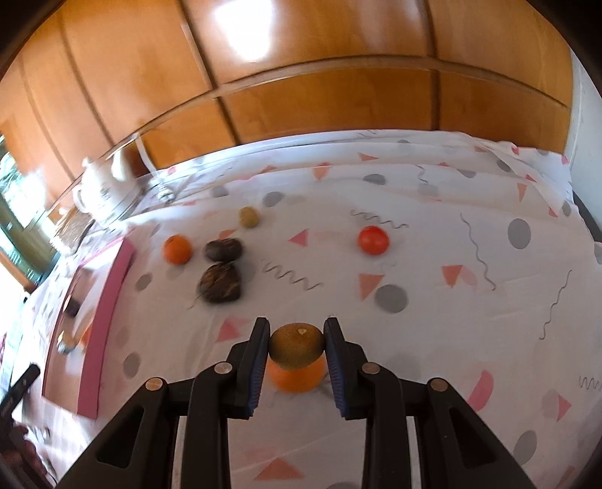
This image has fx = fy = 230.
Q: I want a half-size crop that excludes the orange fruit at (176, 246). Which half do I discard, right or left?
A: left
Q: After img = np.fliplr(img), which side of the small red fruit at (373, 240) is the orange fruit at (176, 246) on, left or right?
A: right
